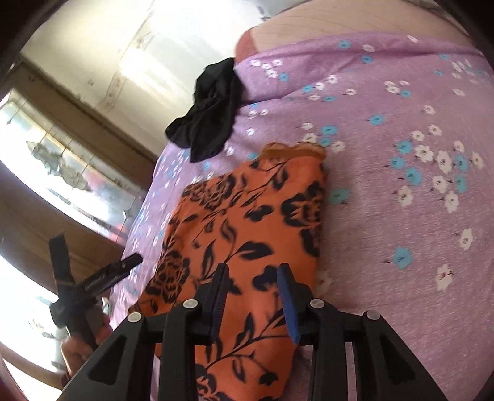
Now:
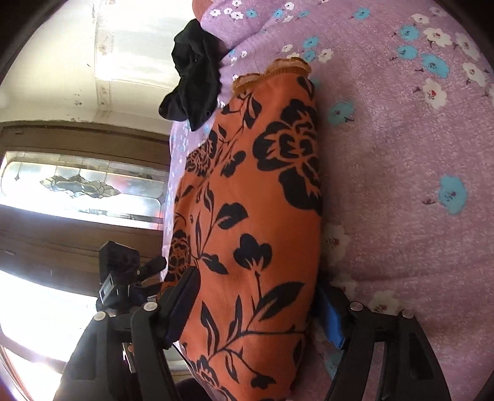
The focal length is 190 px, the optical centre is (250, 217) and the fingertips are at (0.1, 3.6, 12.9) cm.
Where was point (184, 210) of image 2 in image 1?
[184, 234]
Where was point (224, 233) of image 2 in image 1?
[245, 263]
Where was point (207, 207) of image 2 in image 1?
[226, 239]
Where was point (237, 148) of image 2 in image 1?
[264, 202]
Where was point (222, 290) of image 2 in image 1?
[233, 308]
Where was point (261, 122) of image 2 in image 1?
[290, 190]
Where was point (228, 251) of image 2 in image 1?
[246, 277]
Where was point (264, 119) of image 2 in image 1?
[293, 188]
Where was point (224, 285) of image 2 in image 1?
[236, 304]
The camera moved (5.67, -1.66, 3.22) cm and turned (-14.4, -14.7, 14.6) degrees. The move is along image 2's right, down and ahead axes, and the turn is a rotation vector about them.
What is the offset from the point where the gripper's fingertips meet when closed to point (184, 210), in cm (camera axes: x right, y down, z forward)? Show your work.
Match in image 1: (184, 234)
Lens distortion: small
With the camera's turn undone = (184, 234) rotated by (14.4, 14.7, -14.6) degrees = (235, 196)
Shift in x = 235 − 184 = 51 px
Pixels from centre = 235 − 250 = -15 px
Depth = (focal length × move right − pixels from centre × move ahead) ÷ shift = (190 × 5.67 − (-15) × 3.22) ÷ 51 = (1077.3 − (-48.3)) ÷ 51 = 1125.6 ÷ 51 = 22.1 cm
Right of the camera ≈ -8.1 cm
Down from the camera ≈ -0.8 cm
From the fingertips = (right, down, depth) − fingertips = (-8.1, -0.8, 22.1) − (0.1, 3.6, 12.9) = (-8.2, -4.4, 9.2) cm
Is that point where the fingertips would close? no
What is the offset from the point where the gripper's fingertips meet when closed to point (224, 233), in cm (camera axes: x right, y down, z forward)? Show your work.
Match in image 1: (245, 263)
Lens distortion: small
With the camera's turn undone = (245, 263) rotated by (14.4, 14.7, -14.6) degrees = (300, 209)
Shift in x = 300 − 224 = 76 px
Pixels from centre = 300 − 250 = 50 px
Depth = (focal length × move right − pixels from centre × move ahead) ÷ shift = (190 × 5.67 − 50 × 3.22) ÷ 76 = (1077.3 − 161) ÷ 76 = 916.3 ÷ 76 = 12.1 cm
Right of the camera = (x − centre x) × depth ÷ focal length = (224 − 250) × 12.1 ÷ 190 = -1.7 cm
Down from the camera = (y − centre y) × depth ÷ focal length = (233 − 217) × 12.1 ÷ 190 = 1.0 cm
From the fingertips = (right, down, depth) − fingertips = (-1.7, 1.0, 12.1) − (0.1, 3.6, 12.9) = (-1.8, -2.6, -0.8) cm
Is that point where the fingertips would close? no
